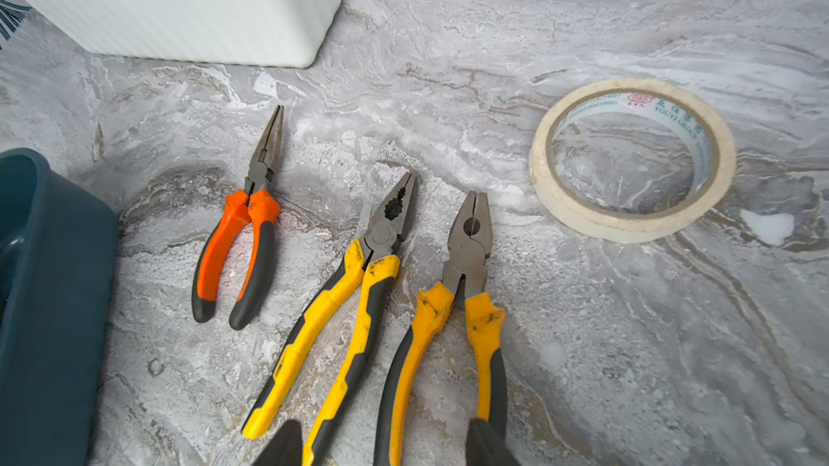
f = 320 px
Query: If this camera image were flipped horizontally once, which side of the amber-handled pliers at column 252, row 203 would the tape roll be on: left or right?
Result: left
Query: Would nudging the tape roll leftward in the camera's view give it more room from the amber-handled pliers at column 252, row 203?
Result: no
